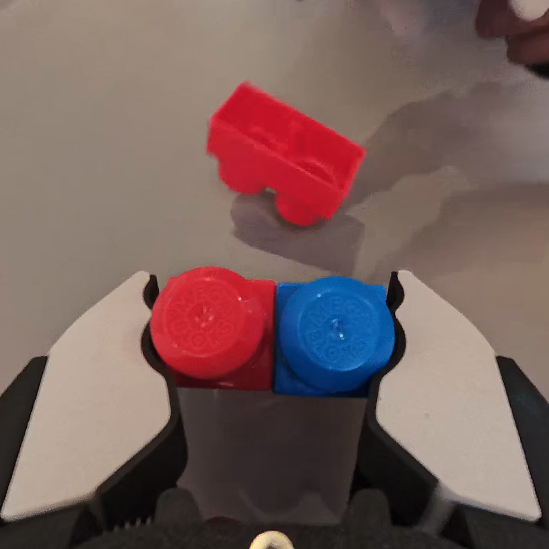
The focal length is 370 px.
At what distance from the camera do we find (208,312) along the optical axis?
3.31 inches

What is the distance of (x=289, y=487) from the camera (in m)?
0.14

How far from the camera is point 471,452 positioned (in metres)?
0.06

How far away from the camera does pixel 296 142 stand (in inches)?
6.75

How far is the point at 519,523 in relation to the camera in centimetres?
5.4

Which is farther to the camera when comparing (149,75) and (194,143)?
(149,75)

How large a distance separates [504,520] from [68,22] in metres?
0.36

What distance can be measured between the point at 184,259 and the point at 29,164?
0.380 ft

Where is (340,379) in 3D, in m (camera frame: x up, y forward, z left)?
(-0.024, 0.082, -0.015)

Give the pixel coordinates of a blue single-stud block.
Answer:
(333, 330)

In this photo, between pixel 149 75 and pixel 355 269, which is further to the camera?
pixel 149 75

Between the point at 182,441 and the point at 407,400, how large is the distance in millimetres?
46

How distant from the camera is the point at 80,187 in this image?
0.705 feet

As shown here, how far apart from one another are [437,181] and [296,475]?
169 millimetres

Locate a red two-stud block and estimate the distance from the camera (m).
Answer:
(285, 157), 0.175 m

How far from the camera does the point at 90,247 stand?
0.20 meters

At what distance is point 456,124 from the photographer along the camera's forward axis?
0.752 ft

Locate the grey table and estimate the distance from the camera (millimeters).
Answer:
(74,142), 230 millimeters

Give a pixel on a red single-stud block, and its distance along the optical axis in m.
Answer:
(211, 322), 0.083 m

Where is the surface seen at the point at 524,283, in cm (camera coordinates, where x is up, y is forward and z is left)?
(-0.5, 18.2, -12.3)
